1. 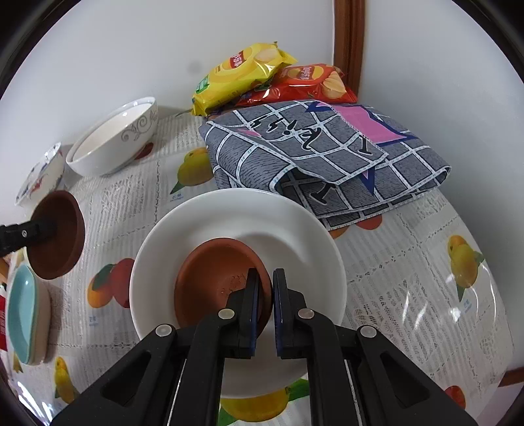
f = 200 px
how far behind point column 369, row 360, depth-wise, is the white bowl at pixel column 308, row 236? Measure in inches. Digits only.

2.7

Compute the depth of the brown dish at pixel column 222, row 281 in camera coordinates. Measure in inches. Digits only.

4.9

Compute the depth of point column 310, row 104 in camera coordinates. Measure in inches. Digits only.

8.8

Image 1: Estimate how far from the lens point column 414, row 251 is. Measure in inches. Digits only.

6.2

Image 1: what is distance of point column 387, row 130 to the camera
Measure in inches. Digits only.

8.3

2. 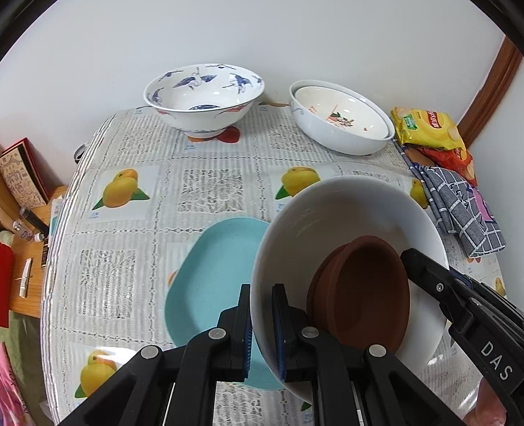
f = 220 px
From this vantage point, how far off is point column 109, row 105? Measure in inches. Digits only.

13.4

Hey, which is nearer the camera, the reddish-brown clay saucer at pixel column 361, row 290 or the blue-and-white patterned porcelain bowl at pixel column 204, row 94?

reddish-brown clay saucer

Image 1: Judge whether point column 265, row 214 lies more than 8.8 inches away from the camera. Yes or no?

No

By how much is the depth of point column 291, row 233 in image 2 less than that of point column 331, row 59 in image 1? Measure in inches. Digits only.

10.3

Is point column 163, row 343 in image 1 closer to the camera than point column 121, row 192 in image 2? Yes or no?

Yes

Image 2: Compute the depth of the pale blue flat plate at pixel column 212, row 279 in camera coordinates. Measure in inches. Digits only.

7.7

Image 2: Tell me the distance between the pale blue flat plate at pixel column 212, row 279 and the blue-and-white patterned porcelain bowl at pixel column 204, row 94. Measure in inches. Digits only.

12.7

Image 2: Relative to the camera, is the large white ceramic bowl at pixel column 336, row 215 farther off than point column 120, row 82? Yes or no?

No

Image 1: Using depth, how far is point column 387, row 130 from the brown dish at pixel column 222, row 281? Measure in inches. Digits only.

10.3

